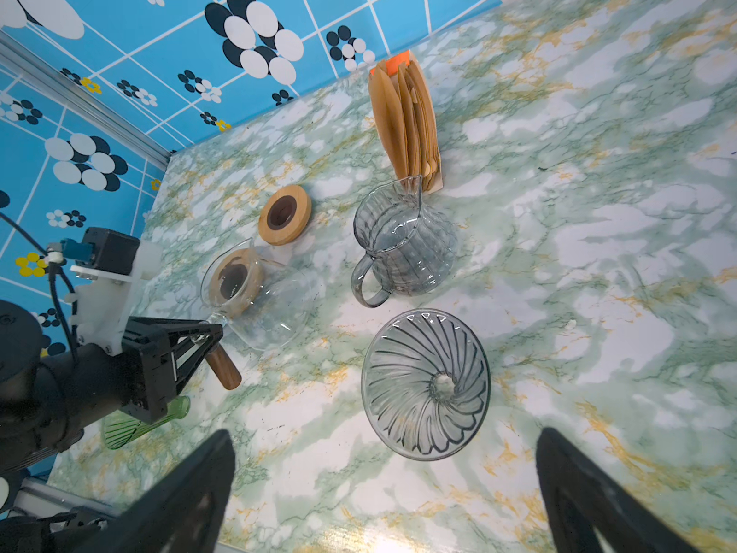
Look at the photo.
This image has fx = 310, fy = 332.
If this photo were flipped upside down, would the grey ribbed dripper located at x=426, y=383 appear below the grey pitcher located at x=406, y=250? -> no
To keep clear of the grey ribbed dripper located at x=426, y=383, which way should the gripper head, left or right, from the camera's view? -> left
